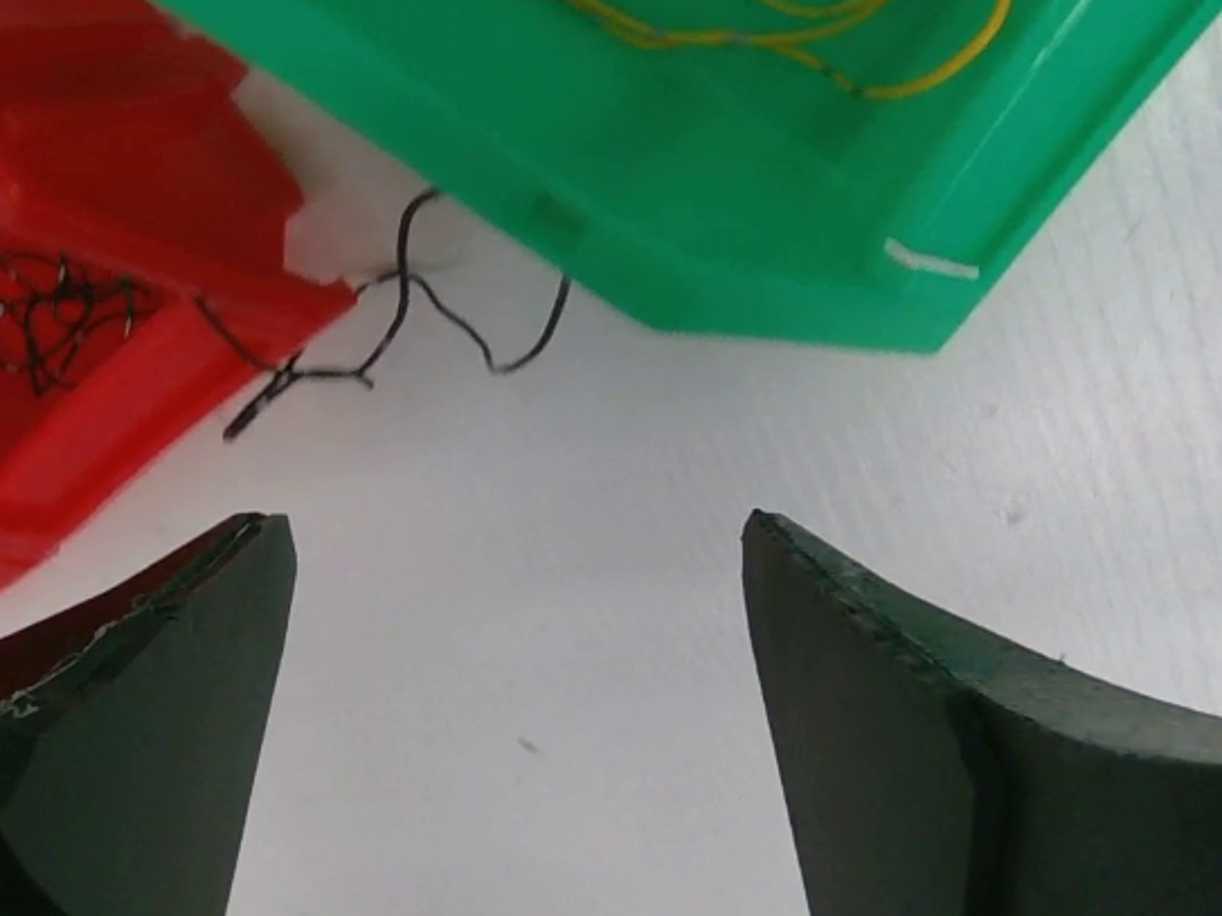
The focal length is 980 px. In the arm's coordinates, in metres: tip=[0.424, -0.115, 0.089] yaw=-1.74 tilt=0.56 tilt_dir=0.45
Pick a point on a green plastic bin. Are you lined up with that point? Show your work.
Green plastic bin: pixel (779, 237)
Going straight down, the gripper lands at: (631, 378)
Error right in the image ≈ 0.032 m
Error up in the image ≈ 0.044 m
Image right, in the arm's axes = (cos(yaw), sin(yaw)) = (cos(-1.74), sin(-1.74)) = (-0.168, -0.986)
Image up, in the arm's axes = (-sin(yaw), cos(yaw)) = (0.986, -0.168)
Move = error right × image right + error up × image up = 0.032 × (-0.168, -0.986) + 0.044 × (0.986, -0.168) = (0.038, -0.039) m
New position = tip + move = (0.424, -0.115) + (0.038, -0.039) = (0.462, -0.154) m
Length of the move = √(0.038² + (-0.039)²) = 0.054 m
Lined up (within 0.02 m)? 0.054 ≥ 0.02, so no
